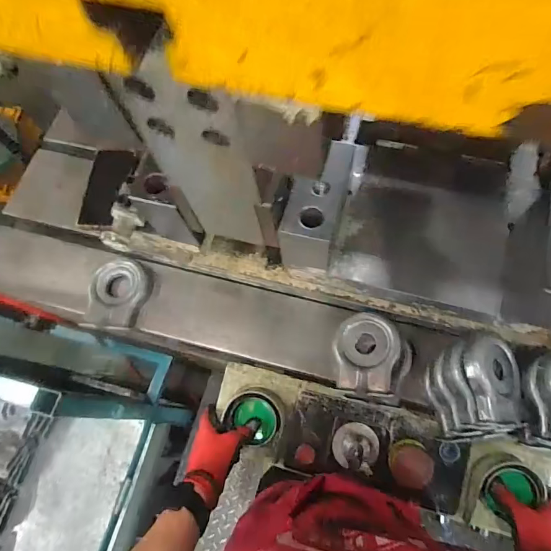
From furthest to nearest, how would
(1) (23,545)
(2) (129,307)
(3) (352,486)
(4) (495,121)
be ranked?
1. (1) (23,545)
2. (2) (129,307)
3. (3) (352,486)
4. (4) (495,121)

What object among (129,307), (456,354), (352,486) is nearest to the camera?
(352,486)

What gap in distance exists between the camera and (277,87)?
18.7 cm

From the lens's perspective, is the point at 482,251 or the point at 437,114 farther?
the point at 482,251

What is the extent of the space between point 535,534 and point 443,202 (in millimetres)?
414

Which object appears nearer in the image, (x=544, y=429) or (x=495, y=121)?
(x=495, y=121)

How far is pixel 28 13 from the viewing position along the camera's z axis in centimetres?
19.1

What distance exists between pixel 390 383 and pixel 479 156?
0.34 m

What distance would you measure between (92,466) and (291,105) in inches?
39.02

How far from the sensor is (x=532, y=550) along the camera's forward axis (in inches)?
17.32

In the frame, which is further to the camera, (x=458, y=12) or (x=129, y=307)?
(x=129, y=307)

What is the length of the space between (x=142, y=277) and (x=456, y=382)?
489mm

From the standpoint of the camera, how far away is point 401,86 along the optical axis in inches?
6.51

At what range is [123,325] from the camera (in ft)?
2.09

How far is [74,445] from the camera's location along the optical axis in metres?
0.98

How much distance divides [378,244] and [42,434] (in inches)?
36.40

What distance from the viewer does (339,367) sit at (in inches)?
22.38

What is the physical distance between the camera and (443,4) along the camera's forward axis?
0.13 m

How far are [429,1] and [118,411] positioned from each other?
0.89m

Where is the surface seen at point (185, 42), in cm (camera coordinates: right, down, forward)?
(-3.8, -10.1, 17.8)

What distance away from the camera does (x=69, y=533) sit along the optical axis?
918 mm

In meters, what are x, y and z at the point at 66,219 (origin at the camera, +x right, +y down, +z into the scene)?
(-0.361, -0.097, 0.722)

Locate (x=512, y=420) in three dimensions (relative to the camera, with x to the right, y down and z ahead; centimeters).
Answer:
(29.9, 18.3, 48.5)
